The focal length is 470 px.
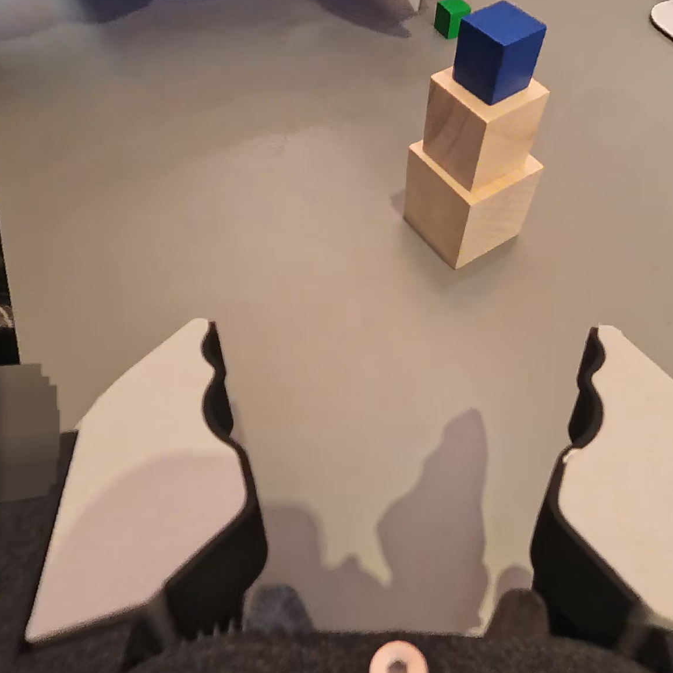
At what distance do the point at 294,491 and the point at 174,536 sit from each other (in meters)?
0.145

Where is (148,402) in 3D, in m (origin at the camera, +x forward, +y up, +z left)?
(0.097, -0.013, 0.035)

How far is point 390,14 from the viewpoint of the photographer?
40.3 centimetres

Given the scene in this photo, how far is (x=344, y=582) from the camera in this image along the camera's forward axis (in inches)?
7.42

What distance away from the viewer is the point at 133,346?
0.252 m

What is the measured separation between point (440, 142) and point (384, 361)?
0.110 m

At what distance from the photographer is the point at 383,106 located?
1.118 ft

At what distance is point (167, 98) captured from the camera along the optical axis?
0.355m

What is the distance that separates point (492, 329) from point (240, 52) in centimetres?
29.6

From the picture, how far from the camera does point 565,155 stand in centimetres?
30.7

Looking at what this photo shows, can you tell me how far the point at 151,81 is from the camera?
1.197ft

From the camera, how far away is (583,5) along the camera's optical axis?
402 millimetres

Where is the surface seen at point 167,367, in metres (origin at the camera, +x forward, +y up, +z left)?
(0.107, -0.007, 0.035)

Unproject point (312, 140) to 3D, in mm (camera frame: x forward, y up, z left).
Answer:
(326, 131, 13)

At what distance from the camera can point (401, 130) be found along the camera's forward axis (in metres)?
0.327
